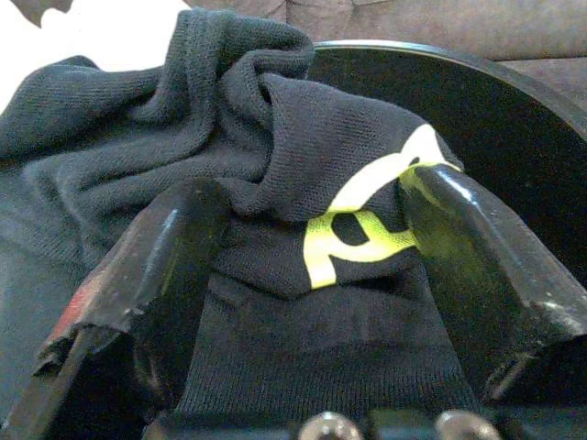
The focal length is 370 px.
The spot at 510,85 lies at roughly 20 cm from the camera.
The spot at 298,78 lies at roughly 11 cm from the camera.
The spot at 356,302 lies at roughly 11 cm from the camera.
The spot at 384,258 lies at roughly 10 cm from the camera.
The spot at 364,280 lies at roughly 11 cm from the camera.
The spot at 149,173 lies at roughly 10 cm from the camera.
